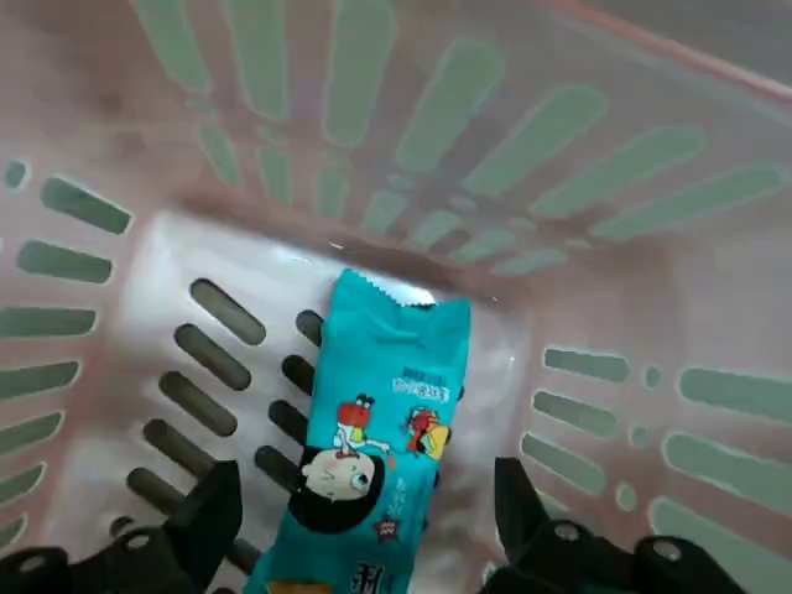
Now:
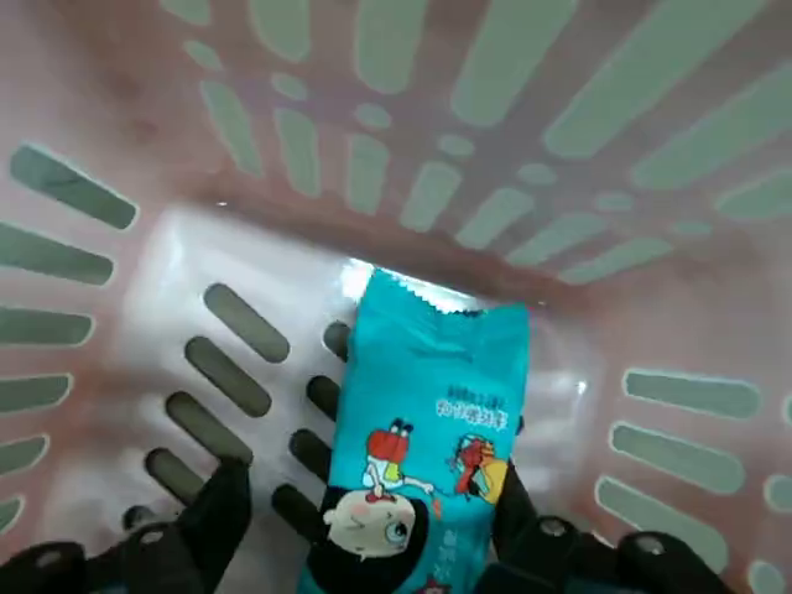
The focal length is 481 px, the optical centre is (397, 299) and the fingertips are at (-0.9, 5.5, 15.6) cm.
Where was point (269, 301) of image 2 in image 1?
[247, 292]
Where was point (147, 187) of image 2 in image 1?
[140, 198]
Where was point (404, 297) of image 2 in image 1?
[368, 292]
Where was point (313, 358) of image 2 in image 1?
[286, 340]
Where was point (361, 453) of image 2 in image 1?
[332, 420]
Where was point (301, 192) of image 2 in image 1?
[276, 202]
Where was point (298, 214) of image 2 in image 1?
[273, 218]
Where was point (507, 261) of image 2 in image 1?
[449, 258]
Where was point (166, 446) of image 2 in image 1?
[162, 417]
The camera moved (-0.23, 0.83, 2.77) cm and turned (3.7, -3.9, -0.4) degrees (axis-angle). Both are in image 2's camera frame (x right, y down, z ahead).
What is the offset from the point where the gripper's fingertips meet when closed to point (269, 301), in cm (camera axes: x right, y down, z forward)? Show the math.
In image 1: (247, 292)
Lens distortion: small
Corrected for the turn = (247, 292) rotated by (-3.7, 3.9, 0.4) degrees = (282, 322)
Parallax in y = 322 - 301 = 21 px
Pixels from centre = 322 - 299 = 23 px
Depth = (focal length * move down - pixels from centre * move ahead) / parallax = (481 * 0.83 - 23 * 2.77) / 21 = (399.23 - 63.71) / 21 = 335.52 / 21 = 16.0 cm
Right of the camera = (x - centre x) * depth / focal length = (269 - 397) * 16.0 / 481 = -4.3 cm
Down from the camera = (y - centre y) * depth / focal length = (301 - 299) * 16.0 / 481 = 0.1 cm
From the fingertips = (right, down, depth) - fingertips = (-4.3, 0.1, 16.0) - (-0.9, 5.5, 15.6) = (-3.4, -5.4, 0.4) cm
Between the fingers? no
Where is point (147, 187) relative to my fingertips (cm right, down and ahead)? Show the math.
In image 1: (140, 198)
Lens distortion: small
Corrected for the turn = (140, 198) rotated by (-3.7, 3.9, 0.4) degrees = (184, 231)
Parallax in y = 231 - 187 = 44 px
Pixels from centre = 231 - 299 = -68 px
Depth = (focal length * move down - pixels from centre * move ahead) / parallax = (481 * 0.83 - (-68) * 2.77) / 44 = (399.23 - (-188.36)) / 44 = 587.59 / 44 = 13.4 cm
Right of the camera = (x - centre x) * depth / focal length = (147 - 397) * 13.4 / 481 = -7.0 cm
Down from the camera = (y - centre y) * depth / focal length = (187 - 299) * 13.4 / 481 = -3.1 cm
From the fingertips = (right, down, depth) - fingertips = (-7.0, -3.1, 13.4) - (-0.9, 5.5, 15.6) = (-6.1, -8.6, -2.2) cm
Between the fingers? no
